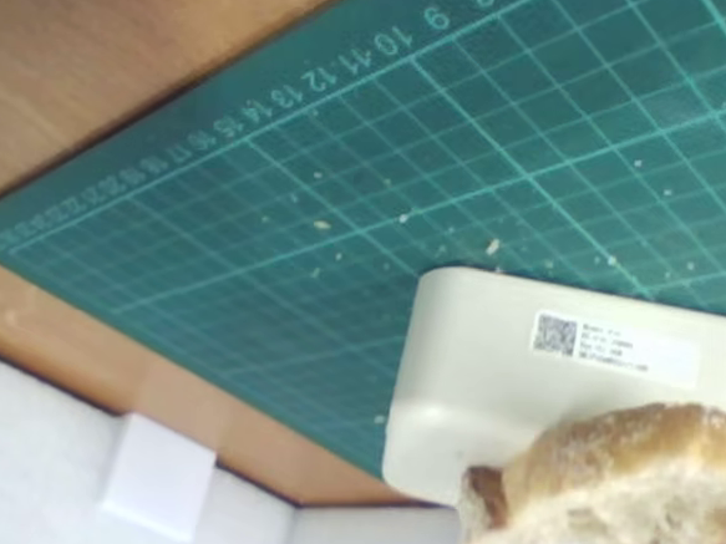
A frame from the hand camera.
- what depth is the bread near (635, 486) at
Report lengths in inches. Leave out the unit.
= 11.1
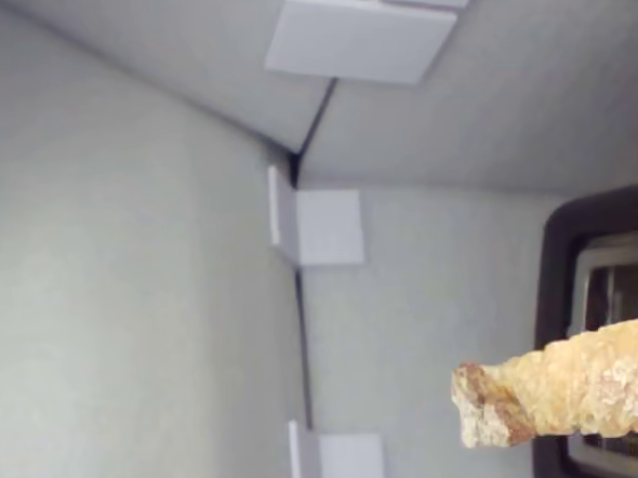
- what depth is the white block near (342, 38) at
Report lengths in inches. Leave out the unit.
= 23.8
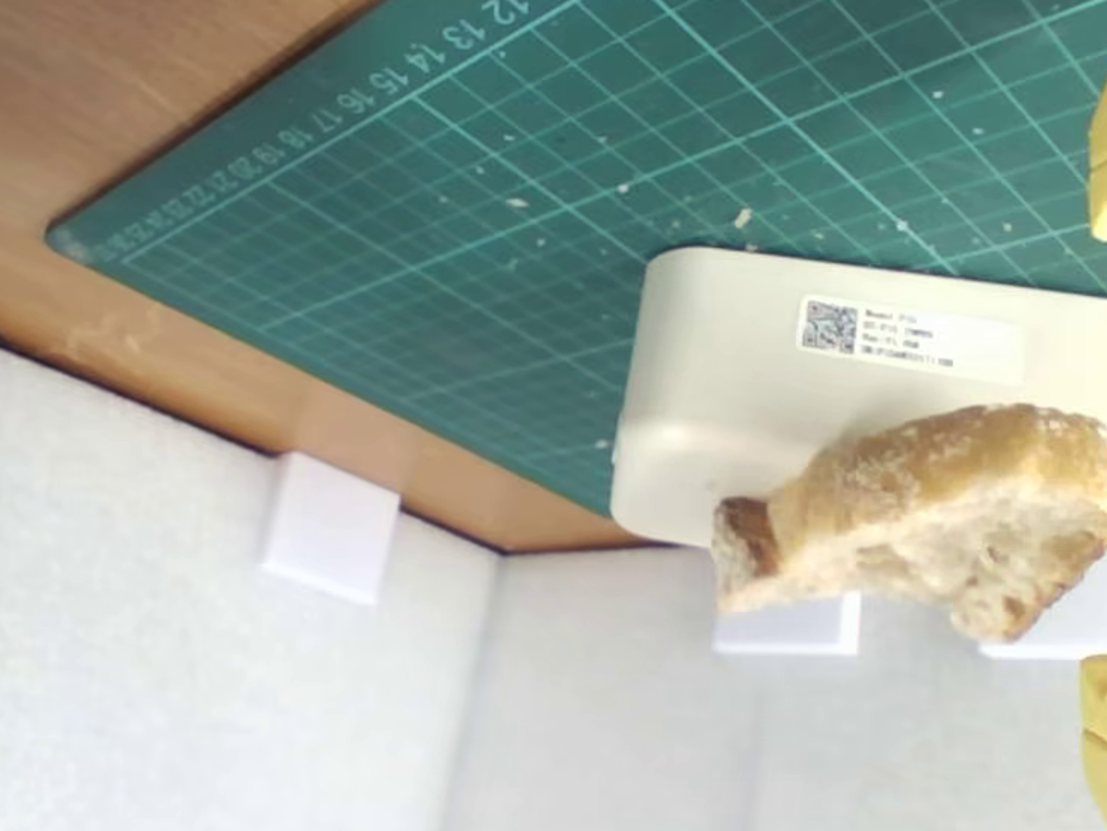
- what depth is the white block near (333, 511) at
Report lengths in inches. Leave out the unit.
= 24.3
